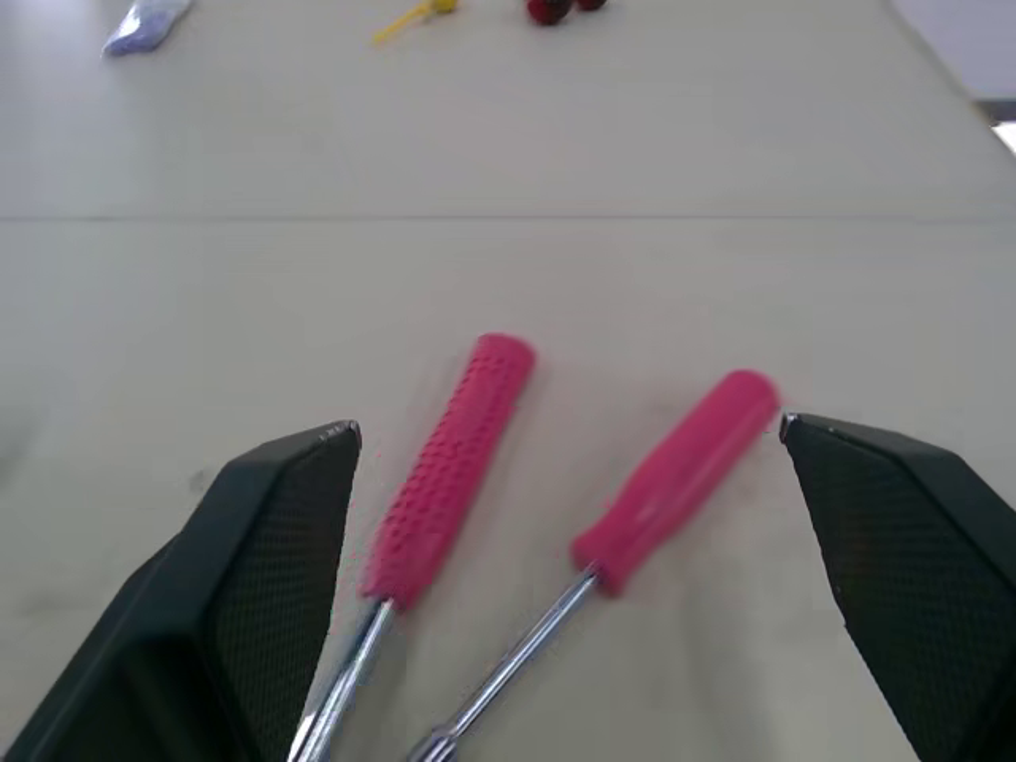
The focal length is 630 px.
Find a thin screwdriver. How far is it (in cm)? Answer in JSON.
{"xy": [661, 496], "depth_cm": 17.8}
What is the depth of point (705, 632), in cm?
15.9
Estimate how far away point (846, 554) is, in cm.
8.3
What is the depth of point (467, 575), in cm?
17.2
